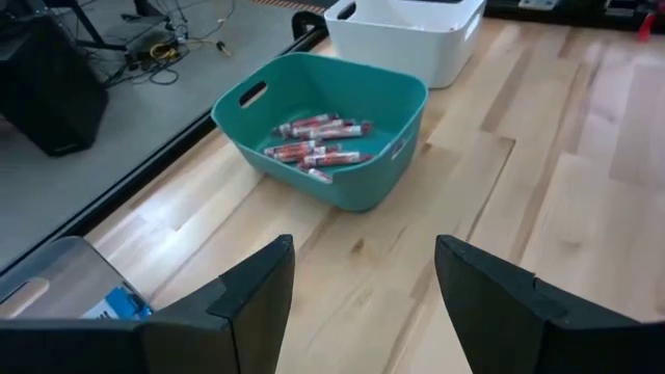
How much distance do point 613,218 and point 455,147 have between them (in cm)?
15.5

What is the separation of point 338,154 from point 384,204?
0.079 metres

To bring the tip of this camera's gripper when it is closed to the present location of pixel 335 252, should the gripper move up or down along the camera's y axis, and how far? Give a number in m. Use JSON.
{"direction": "down", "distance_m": 0.039}

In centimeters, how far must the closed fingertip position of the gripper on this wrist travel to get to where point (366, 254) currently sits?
19.9

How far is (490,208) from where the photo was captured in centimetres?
31.4

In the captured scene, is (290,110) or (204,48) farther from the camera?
(204,48)

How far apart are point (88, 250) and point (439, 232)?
11.50 inches

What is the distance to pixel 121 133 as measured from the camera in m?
2.044

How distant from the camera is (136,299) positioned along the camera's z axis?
11.56 inches

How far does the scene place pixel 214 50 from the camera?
8.527 feet

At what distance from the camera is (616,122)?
1.180ft

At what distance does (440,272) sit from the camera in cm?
10.3

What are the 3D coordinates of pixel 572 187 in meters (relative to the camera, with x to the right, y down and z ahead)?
(0.224, -0.002, 0.316)

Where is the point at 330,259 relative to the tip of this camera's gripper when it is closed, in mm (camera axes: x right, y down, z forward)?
(-14, 44, 196)

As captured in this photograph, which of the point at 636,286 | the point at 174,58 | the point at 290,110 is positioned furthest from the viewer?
the point at 174,58

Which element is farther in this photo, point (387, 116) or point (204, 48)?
point (204, 48)

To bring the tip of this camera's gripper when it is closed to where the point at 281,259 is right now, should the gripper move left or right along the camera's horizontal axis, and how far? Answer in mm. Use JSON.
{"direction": "left", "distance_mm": 24}

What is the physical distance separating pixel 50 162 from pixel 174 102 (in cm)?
77.6

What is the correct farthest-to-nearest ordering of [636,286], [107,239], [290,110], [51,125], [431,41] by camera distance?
[51,125] → [290,110] → [431,41] → [107,239] → [636,286]

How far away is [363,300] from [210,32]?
312.5 centimetres

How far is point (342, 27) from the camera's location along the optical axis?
0.450 meters

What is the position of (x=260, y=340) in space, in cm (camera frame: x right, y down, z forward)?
(-1.6, 3.3, 7.3)

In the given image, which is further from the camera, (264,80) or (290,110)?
(290,110)

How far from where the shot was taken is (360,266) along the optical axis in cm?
29.7

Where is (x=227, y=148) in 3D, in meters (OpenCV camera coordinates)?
(-0.140, -0.054, 0.433)

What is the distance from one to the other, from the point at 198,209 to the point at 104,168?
72.80 inches

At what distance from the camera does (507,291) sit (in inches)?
2.69
